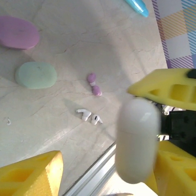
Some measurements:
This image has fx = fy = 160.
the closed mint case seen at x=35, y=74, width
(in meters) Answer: 0.041 m
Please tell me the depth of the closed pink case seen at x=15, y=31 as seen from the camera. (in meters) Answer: 0.221 m
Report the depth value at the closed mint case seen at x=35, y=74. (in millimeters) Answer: 237 mm
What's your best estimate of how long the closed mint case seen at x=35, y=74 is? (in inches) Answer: 2.4 in
